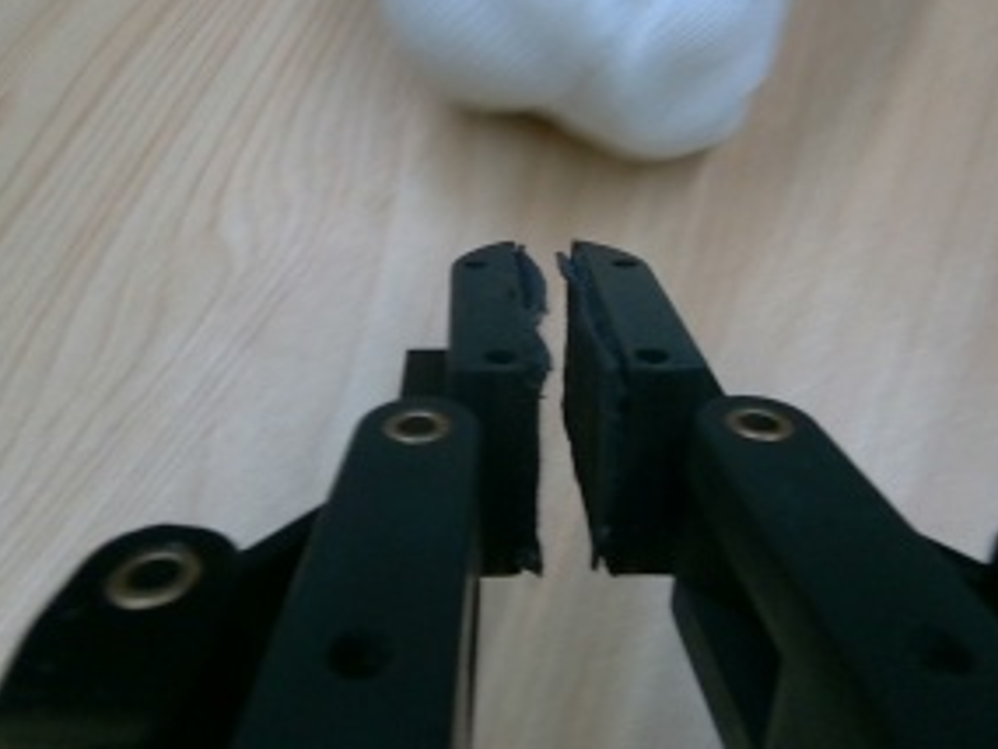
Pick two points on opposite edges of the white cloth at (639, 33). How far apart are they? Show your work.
Actual size ~ 7.5 cm
Edges: (397, 33), (779, 33)
Size in pixels = 779 - 397 = 382 px
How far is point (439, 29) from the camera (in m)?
0.144
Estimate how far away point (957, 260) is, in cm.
15.2
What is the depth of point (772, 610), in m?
0.060
